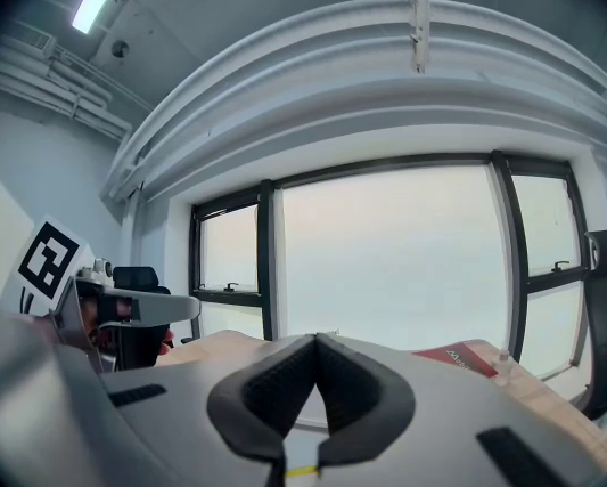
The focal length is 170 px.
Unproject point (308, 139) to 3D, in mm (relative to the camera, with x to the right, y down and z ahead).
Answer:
(18, -549, 838)

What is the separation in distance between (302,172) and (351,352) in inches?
46.34

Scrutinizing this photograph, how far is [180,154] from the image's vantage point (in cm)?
103.5

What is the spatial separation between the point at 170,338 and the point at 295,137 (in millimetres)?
995

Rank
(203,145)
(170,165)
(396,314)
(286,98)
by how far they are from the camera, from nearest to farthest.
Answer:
1. (286,98)
2. (396,314)
3. (203,145)
4. (170,165)

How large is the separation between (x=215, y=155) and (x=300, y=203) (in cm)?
70.7

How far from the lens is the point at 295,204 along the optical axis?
3.835 feet

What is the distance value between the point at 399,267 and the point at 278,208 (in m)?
0.87

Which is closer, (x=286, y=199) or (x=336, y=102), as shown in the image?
(x=336, y=102)

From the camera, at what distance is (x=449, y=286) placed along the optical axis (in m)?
0.74

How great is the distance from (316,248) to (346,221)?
0.25m

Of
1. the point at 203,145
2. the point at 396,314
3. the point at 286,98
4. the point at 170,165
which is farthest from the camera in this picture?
the point at 170,165

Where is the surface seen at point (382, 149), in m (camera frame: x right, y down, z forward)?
(0.439, -0.540, 0.859)

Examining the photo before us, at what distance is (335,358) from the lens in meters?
0.08

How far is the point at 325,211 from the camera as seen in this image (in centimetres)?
108.0

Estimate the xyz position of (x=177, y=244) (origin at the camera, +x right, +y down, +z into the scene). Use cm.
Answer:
(-109.0, -0.1, 131.6)

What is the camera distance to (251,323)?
1.16m

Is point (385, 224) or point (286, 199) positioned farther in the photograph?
point (286, 199)

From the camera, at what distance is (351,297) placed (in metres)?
0.95

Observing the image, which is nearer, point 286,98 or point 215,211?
point 286,98

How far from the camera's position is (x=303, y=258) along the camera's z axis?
1.10 meters

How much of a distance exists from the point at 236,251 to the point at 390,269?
109.8cm

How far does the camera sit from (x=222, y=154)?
1.08 m
